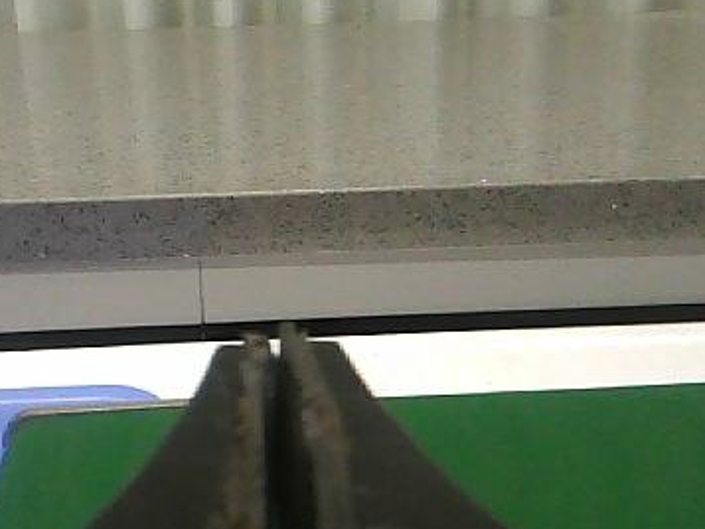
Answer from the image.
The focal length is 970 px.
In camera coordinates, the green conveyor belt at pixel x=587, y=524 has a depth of 13.2 inches.
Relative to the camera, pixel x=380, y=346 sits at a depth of 23.4 inches.
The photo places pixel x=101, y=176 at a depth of 23.2 inches.
